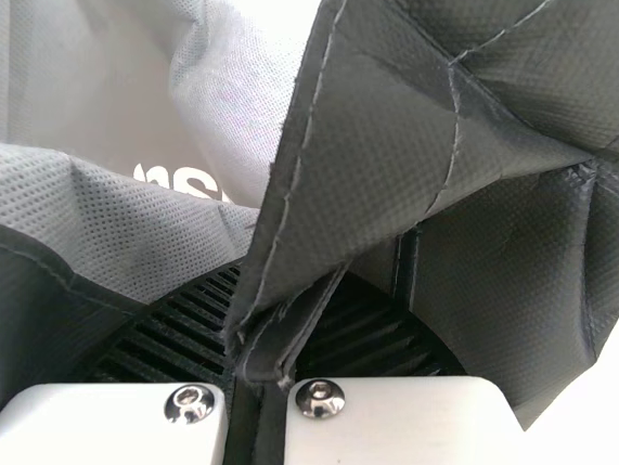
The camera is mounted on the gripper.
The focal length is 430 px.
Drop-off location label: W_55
Which object has the greater depth, pixel <159, 401> or pixel <603, 371>?
pixel <603, 371>

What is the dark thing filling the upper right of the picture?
Black stitched fabric, perhaps a bag

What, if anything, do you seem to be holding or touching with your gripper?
A folded edge or strip of dark fabric appears to be between your two fingers.

Could you check if pixel <80, 413> is closer to the camera than 14 centimetres? True or false?
true

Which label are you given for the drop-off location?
W_55

From this vantage point, how far off is pixel <169, 439>? Use cm. Leave out the unit.
6

How far off is the screw near <322, 402> from whoever took this picture? Use cm. Leave out the unit.
7

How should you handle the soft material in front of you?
Pinch it firmly by a sewn edge and lift slowly so that it doesn't slip or snag.

